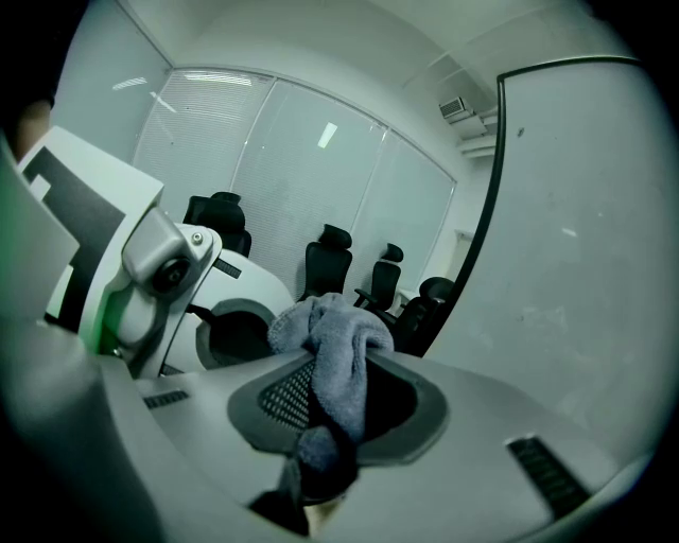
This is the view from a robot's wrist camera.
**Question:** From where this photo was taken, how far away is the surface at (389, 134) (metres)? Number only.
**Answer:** 1.24

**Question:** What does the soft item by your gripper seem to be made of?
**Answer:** It seems to be made of a fluffy, towel-like fabric.

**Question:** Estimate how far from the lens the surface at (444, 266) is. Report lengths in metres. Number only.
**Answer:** 2.00

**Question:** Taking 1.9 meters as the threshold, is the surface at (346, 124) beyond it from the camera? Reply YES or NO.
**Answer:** NO

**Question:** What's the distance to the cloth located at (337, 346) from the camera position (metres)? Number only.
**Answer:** 0.08

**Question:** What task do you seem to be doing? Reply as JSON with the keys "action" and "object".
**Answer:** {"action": "holding or moving", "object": "cloth"}

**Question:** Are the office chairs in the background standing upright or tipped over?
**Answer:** The office chairs are standing upright.

